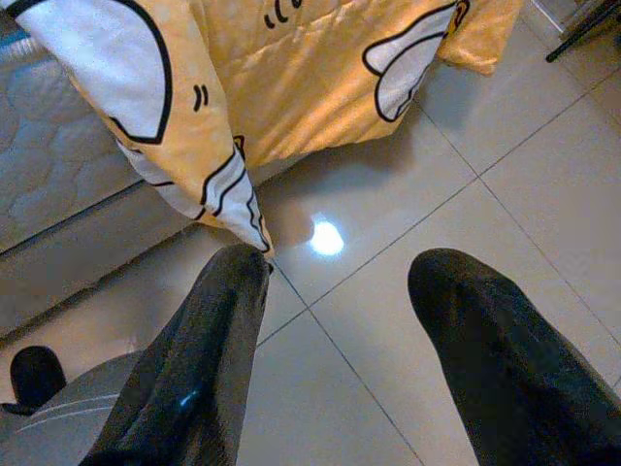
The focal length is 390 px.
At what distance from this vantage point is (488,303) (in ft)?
0.236

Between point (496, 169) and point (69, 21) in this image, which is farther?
point (496, 169)

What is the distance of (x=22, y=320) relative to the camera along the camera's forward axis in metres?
0.596

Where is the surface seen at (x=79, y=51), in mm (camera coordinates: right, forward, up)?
(-153, 259, 117)

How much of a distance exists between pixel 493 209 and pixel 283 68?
0.673 m

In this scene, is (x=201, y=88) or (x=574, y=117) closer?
(x=201, y=88)

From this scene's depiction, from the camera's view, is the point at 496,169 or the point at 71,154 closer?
the point at 71,154

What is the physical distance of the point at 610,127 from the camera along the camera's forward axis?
1076 millimetres

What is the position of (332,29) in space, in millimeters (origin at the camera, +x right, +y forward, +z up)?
(25, 429, 218)

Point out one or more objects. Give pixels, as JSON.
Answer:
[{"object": "floor", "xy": [291, 209]}]

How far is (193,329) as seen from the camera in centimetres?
6.5

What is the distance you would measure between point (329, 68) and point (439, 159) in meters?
0.510

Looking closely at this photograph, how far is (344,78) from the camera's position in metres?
0.500

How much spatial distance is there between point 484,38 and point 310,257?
49.5cm

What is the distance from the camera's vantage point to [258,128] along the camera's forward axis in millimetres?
510

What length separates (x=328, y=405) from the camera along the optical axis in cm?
70.3

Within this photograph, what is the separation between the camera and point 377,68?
1.633 feet

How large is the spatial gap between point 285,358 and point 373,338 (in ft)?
0.571
